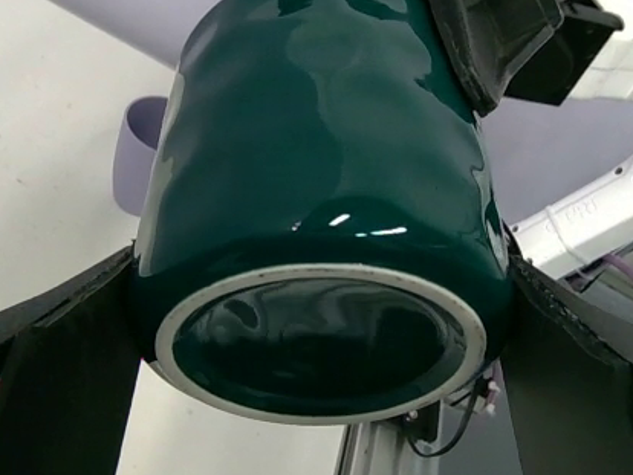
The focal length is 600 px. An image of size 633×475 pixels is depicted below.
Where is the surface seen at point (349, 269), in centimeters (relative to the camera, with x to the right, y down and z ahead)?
(0.6, 0.5, 10.2)

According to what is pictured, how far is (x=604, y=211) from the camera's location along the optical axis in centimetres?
47.7

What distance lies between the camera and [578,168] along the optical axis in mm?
789

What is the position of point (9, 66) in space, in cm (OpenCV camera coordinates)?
(-33.1, -18.6, 65.0)

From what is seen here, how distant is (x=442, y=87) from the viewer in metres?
0.132

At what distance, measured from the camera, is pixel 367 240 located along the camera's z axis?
0.100 meters

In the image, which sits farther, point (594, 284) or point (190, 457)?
point (594, 284)

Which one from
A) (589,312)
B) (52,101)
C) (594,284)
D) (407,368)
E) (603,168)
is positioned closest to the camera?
(589,312)

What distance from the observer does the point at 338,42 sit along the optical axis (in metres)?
0.128

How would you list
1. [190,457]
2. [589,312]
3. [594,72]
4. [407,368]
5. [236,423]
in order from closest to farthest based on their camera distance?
[589,312], [407,368], [594,72], [190,457], [236,423]

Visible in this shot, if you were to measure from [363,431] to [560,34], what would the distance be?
408mm

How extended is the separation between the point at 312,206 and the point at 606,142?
762mm

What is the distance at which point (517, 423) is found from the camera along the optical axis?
0.420 ft

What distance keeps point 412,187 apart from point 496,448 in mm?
600

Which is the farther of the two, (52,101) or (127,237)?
(52,101)

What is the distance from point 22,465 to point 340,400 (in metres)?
0.070

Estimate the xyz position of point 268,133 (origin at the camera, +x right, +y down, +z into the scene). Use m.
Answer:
(-0.009, -0.020, 0.112)

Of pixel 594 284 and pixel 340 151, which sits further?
pixel 594 284

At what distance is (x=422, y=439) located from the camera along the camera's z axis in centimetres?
59.3

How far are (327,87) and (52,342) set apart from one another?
0.067 meters

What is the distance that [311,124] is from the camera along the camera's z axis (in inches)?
4.41

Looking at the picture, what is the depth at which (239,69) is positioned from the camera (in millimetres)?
128

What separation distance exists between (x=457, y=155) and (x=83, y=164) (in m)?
0.565
